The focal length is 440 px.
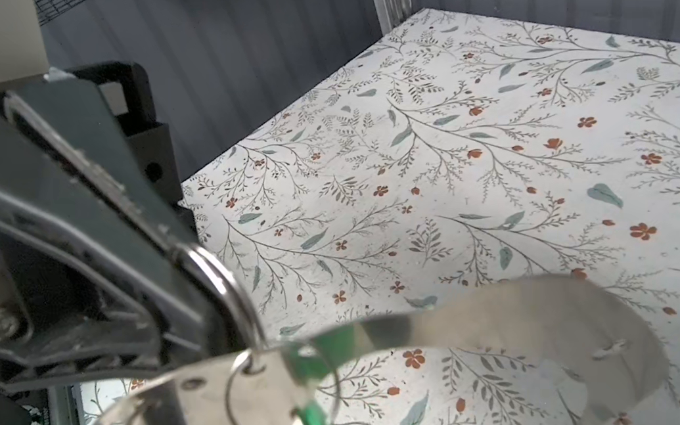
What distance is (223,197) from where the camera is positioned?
1.954 feet

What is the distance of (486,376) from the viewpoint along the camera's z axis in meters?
0.32

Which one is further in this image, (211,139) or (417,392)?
(211,139)

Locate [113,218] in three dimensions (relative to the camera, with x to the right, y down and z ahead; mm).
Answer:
(-42, 1, 79)

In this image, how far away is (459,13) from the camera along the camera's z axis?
0.76 meters

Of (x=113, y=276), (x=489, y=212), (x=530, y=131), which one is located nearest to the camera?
(x=113, y=276)

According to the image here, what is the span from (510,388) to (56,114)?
311mm

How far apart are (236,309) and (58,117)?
2.43 inches

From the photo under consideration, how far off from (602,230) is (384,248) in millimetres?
182

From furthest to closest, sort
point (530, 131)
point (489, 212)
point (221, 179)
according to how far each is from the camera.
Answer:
1. point (221, 179)
2. point (530, 131)
3. point (489, 212)

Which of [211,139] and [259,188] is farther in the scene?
[211,139]

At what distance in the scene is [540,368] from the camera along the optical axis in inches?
12.30

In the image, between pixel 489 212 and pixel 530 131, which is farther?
pixel 530 131

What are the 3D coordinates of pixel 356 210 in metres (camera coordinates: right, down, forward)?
(0.015, -0.002, 0.488)

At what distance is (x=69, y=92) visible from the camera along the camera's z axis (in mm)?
105

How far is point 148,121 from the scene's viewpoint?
14.7 cm

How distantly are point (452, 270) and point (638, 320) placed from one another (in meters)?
0.14

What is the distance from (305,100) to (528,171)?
0.38m

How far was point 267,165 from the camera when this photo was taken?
0.61 m

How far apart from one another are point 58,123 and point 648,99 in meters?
0.52

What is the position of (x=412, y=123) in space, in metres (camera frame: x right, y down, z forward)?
(0.088, -0.104, 0.567)

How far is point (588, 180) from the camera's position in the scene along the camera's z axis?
1.354ft

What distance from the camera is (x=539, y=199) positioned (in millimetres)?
416
